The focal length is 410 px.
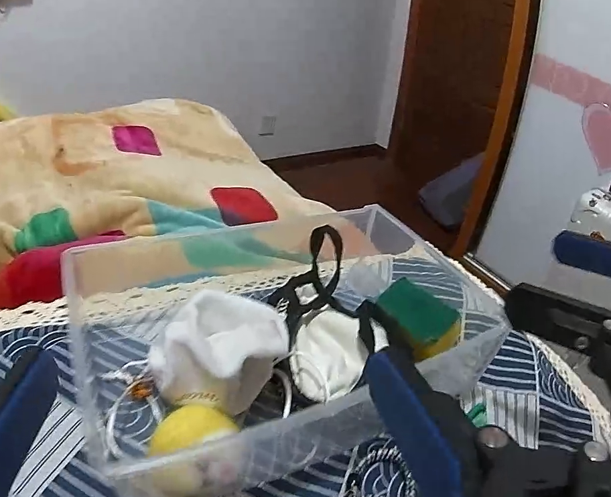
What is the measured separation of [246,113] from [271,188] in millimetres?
1215

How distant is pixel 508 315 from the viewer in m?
0.159

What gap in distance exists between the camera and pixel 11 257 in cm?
46.7

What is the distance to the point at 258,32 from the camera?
1.595m

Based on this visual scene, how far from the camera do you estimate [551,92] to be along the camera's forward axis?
1.070 meters

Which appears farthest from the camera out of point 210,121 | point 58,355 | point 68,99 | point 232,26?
point 232,26

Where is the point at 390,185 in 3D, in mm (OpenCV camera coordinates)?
(470, -336, 2209)

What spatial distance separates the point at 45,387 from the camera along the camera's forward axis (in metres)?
0.086

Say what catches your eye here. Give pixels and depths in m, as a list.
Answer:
- yellow ball (189, 428): 0.177 m
- bunched white cloth (220, 353): 0.194 m

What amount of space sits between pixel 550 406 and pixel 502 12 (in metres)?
1.916

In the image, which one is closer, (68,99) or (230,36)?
(68,99)

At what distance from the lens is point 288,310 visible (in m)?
0.287

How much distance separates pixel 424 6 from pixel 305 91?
0.853 m

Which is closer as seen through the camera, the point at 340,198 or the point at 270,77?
the point at 270,77

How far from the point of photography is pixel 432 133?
213.1 centimetres

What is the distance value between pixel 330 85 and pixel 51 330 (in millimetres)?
2006

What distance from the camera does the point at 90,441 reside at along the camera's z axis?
0.434ft

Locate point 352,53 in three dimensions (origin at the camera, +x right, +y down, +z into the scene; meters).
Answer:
(0.288, -1.010, 2.007)
